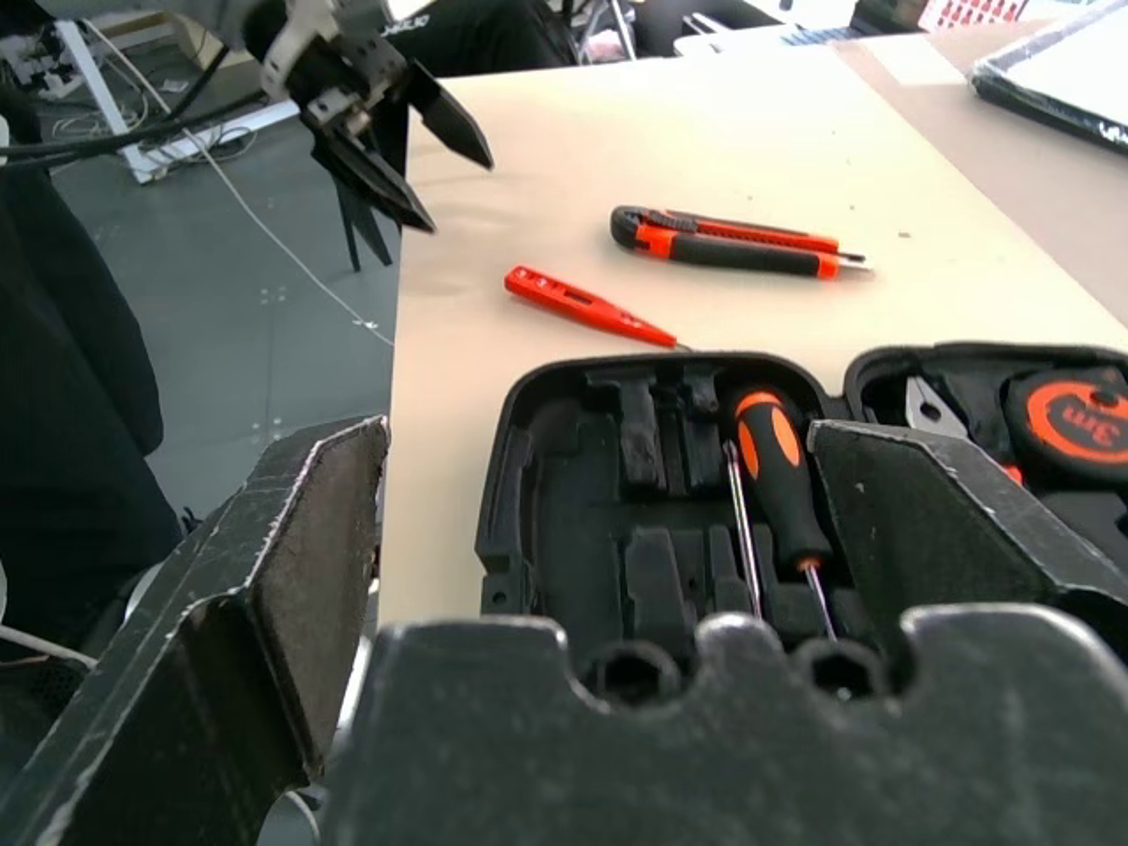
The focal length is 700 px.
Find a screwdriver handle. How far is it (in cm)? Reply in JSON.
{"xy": [772, 457], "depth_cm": 28.0}
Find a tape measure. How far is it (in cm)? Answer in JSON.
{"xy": [1067, 415], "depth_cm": 28.5}
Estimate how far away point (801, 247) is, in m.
0.410
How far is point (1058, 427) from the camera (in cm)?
28.1
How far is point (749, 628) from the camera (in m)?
0.053
